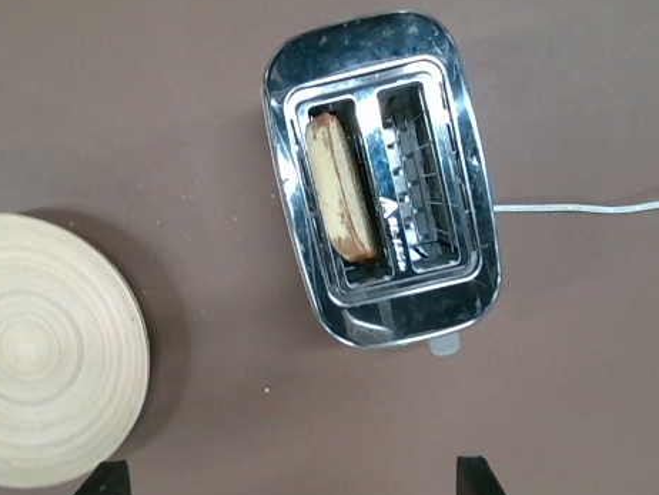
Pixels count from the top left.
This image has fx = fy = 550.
The spot at 190,344 — depth in cm? Tell me briefly. 62.0cm or so.
Distance between the spot at 121,130 and the spot at 345,27 please
[cm] Tell me briefly. Looks like 30.3cm.
The spot at 121,130 vs the spot at 114,487: how much deeper into the scene is the first in cm? Answer in a sentence. My estimate is 45.7cm.
What depth would a depth sensor at the camera report for the spot at 0,66 in cm? Answer in a sentence. It's about 59.0cm away.
Of the spot at 345,27 and the spot at 624,338, which sits deeper in the scene? Tell me briefly. The spot at 624,338, I'd say.
Tell me how far it is between the spot at 0,66 and the spot at 190,344. [cm] Tell me briefly. Best guess: 36.0cm.
